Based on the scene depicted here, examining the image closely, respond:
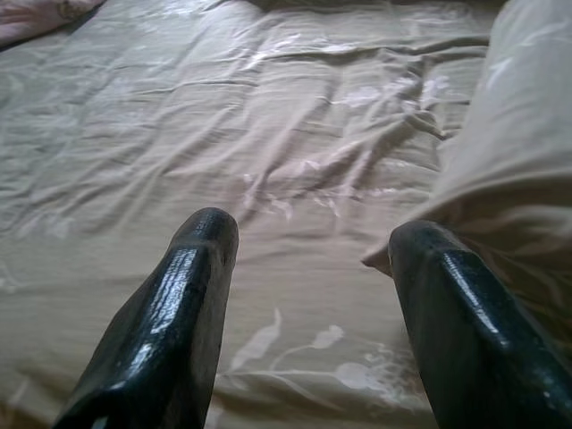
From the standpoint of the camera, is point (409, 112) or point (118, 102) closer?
point (409, 112)

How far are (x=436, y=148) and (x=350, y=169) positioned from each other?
130 mm

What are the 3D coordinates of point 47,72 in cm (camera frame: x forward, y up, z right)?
(73.2, 29.3, -48.8)

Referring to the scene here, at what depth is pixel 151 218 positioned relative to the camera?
1.455 ft

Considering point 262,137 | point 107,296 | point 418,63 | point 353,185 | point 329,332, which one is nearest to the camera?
point 329,332

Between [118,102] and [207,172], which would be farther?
[118,102]

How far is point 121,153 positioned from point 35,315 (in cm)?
25.1

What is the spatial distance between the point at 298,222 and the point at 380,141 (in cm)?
17.1

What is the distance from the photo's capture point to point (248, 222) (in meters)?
0.43

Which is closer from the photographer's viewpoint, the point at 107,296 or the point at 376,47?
the point at 107,296

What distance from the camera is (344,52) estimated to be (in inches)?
26.01

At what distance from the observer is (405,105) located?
1.803 ft

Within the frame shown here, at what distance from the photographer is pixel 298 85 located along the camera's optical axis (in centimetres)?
60.8

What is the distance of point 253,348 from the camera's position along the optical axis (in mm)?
332

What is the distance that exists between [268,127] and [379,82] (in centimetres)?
21.0

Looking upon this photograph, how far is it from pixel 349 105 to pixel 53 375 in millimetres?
506

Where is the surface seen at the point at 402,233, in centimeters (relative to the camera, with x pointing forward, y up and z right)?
(9.8, -0.5, 3.2)

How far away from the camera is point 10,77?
2.393ft

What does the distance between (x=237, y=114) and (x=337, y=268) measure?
0.32 meters

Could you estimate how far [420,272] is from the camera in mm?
81

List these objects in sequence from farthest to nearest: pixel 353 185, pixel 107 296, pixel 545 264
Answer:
pixel 353 185 > pixel 107 296 > pixel 545 264

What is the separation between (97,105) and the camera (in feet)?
2.05

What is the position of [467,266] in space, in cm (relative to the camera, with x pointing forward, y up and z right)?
(6.9, -1.0, 3.5)
